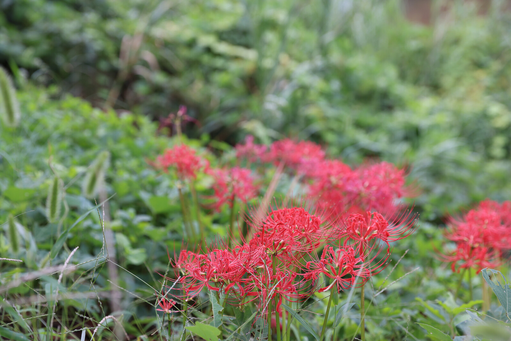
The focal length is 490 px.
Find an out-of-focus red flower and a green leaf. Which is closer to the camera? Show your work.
Out-of-focus red flower: at (356, 187), depth ≈ 82.7 cm
Green leaf: at (65, 233), depth ≈ 64.3 cm
Depths: 64.3 < 82.7
Closer to the camera: green leaf
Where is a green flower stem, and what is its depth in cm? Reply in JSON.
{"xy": [197, 211], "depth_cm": 87.5}
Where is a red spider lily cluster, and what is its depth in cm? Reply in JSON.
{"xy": [299, 231], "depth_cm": 59.6}
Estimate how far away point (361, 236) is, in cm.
60.0
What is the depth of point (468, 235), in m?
0.76
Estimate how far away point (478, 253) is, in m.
0.76
